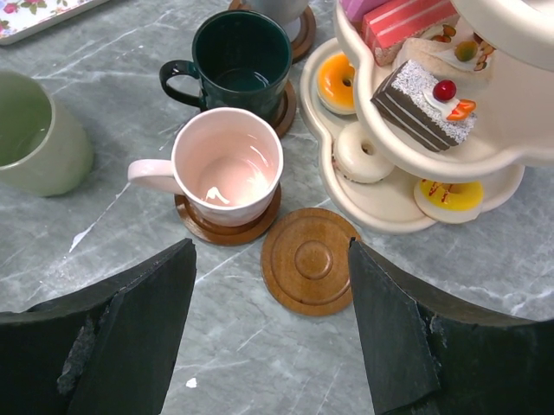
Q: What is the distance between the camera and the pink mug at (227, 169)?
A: About 35.5 cm
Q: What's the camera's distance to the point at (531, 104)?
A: About 26.0 cm
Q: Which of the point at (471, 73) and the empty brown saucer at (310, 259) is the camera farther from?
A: The empty brown saucer at (310, 259)
